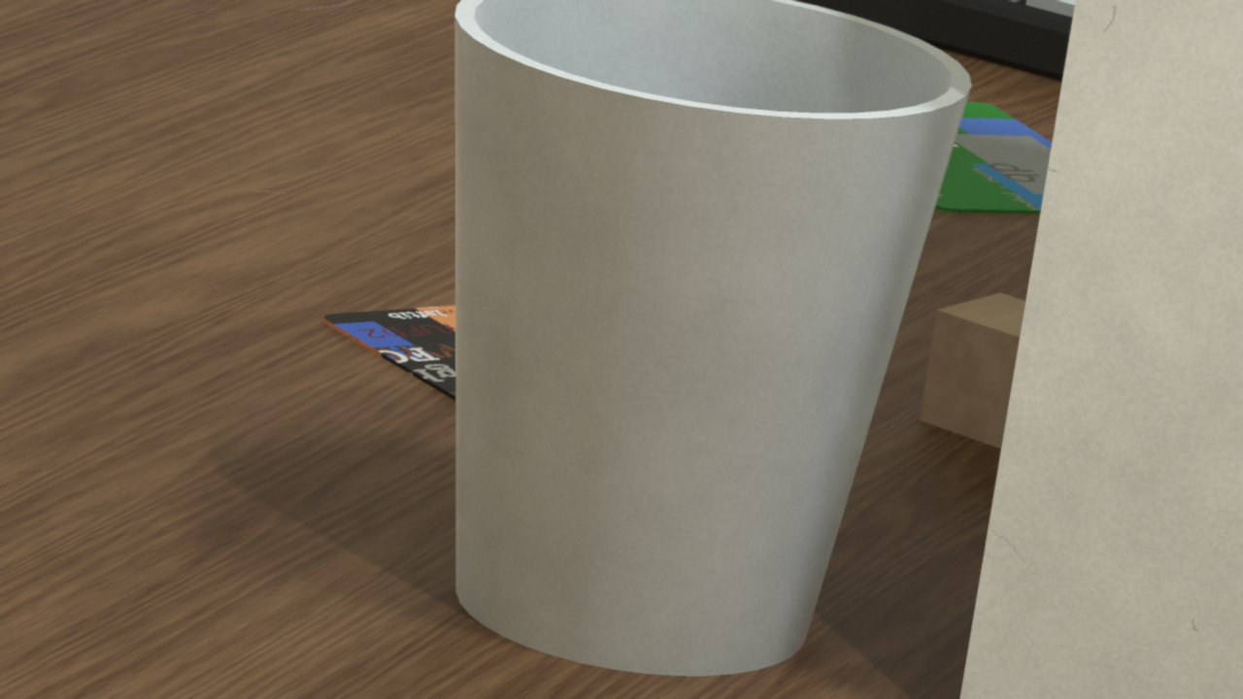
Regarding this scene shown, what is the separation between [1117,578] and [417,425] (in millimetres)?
170

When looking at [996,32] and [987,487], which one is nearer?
[987,487]

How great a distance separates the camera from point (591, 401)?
0.819 meters

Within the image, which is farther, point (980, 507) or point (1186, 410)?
point (980, 507)

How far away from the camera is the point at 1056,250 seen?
80.4cm

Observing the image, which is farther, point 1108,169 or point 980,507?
point 980,507

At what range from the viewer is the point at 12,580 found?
0.837 m

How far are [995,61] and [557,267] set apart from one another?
466 mm

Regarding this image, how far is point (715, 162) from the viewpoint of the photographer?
0.800 meters

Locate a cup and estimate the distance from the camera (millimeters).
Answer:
[677,311], 810 millimeters

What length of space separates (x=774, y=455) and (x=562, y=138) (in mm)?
62

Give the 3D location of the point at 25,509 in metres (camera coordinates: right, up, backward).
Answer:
(-0.098, -0.026, -0.870)

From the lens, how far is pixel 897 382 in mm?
1006

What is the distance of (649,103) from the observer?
2.616ft

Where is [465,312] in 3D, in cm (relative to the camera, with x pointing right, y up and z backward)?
(-2.5, 0.6, -83.7)

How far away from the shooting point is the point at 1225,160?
2.606ft

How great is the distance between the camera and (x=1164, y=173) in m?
0.797

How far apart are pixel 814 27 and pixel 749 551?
0.093m
